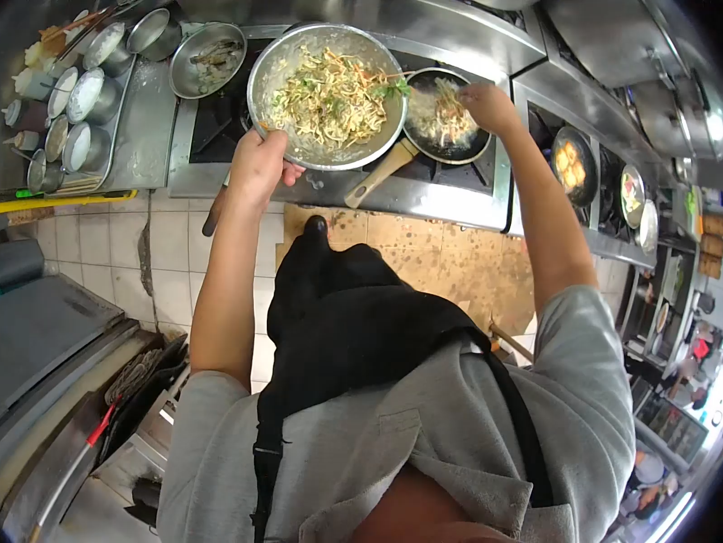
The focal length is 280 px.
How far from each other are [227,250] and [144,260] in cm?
129.1

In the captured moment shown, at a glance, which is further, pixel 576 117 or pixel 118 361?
pixel 118 361

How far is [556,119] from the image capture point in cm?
55.2

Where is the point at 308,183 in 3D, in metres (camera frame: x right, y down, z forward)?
(-0.101, -0.168, 0.507)

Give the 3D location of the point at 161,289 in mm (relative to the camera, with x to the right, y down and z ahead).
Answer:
(-1053, 100, 1198)

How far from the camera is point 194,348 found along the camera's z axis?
0.931 ft

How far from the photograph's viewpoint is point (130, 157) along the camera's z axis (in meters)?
0.418

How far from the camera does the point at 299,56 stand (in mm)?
301

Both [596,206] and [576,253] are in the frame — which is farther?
[596,206]

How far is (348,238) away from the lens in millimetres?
1274

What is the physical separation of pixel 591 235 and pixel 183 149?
1.131 metres

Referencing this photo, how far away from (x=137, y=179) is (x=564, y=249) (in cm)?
76.4

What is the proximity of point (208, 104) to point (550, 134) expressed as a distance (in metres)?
0.818

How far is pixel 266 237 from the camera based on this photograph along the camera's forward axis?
1250 mm

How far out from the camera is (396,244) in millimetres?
1324

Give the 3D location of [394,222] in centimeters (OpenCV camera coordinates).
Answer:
(15.7, -23.1, 130.5)

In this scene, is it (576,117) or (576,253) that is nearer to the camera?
(576,253)

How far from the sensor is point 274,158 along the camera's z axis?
0.933 feet

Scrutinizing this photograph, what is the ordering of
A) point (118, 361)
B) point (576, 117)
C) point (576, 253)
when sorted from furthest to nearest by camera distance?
1. point (118, 361)
2. point (576, 117)
3. point (576, 253)

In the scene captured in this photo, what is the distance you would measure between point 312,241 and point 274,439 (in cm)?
61.3

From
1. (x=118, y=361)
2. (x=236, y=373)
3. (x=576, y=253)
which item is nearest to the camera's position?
(x=576, y=253)

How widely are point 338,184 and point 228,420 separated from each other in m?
0.448

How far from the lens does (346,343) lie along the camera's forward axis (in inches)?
10.73
